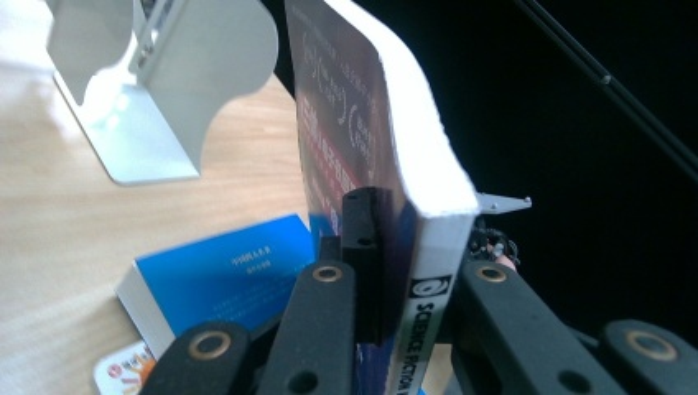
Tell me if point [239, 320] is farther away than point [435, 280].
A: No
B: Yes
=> B
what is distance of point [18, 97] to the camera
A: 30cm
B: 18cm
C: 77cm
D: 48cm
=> A
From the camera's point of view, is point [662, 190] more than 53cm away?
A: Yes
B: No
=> A
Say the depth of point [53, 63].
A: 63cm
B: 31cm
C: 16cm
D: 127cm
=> B
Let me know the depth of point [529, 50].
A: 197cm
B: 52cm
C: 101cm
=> C
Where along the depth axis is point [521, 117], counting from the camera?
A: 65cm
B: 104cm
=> B
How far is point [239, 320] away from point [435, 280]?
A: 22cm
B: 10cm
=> A
